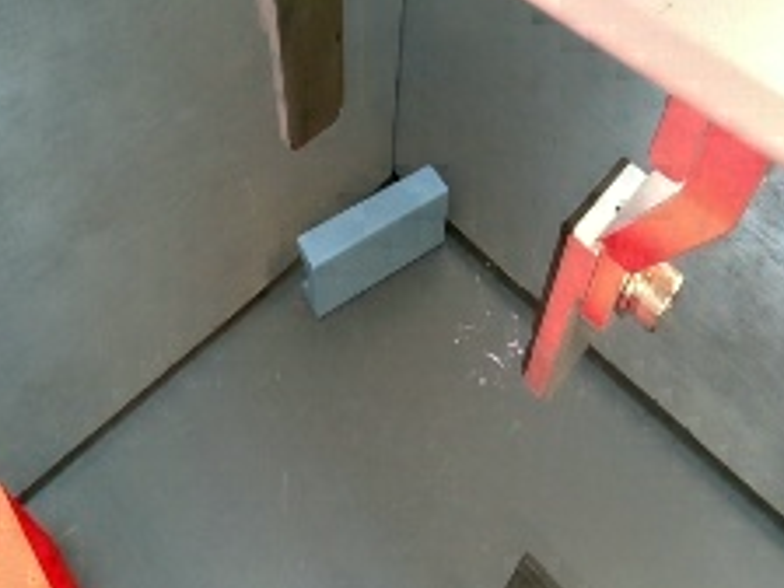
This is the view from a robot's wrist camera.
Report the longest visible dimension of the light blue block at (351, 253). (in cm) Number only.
10
